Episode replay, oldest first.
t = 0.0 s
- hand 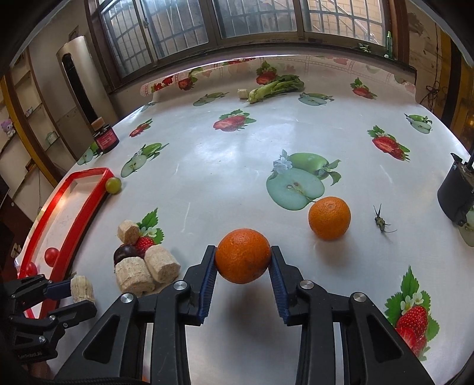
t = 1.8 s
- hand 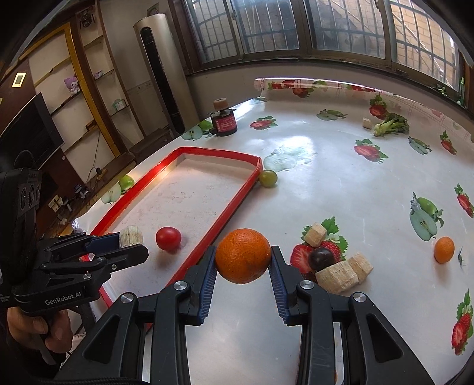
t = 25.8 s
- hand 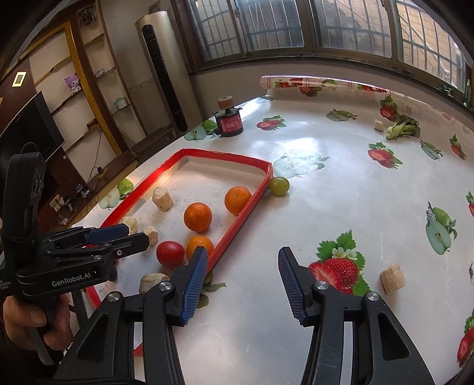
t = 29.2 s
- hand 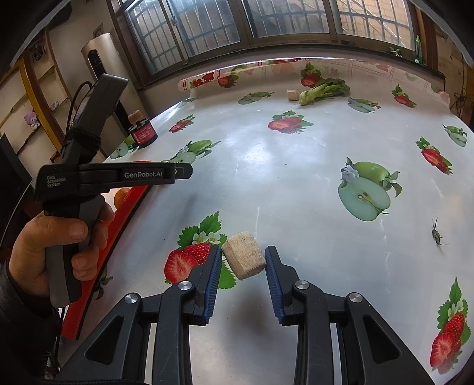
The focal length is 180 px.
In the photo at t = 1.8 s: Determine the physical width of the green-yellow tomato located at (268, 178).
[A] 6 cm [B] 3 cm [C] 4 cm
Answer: B
